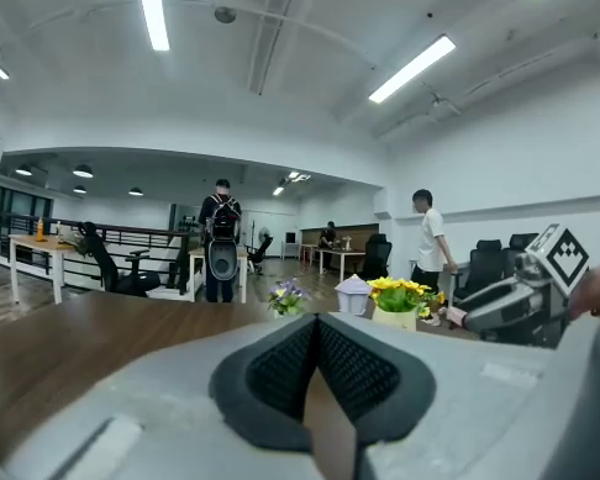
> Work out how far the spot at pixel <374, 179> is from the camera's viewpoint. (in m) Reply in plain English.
About 3.20 m from the camera.
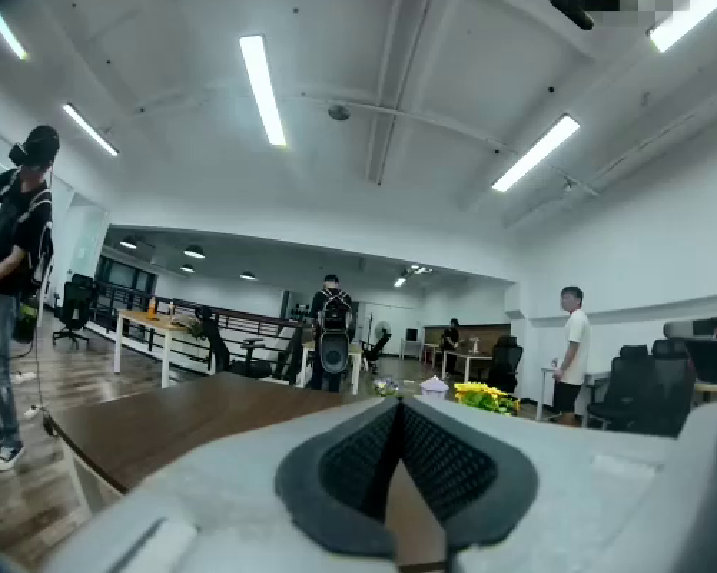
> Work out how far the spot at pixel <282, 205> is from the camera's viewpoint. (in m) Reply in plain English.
About 3.17 m from the camera.
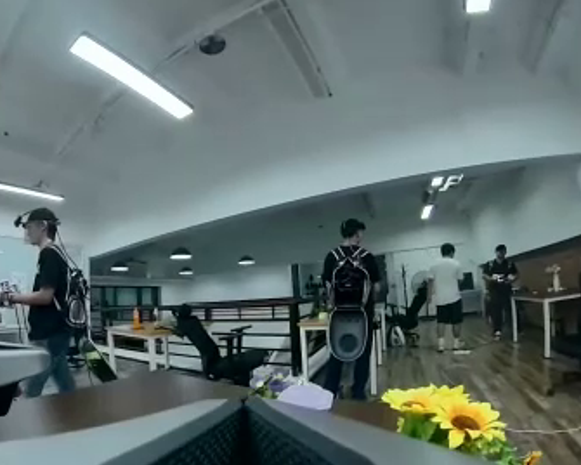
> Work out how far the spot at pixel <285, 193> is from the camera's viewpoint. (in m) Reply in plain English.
About 3.09 m from the camera.
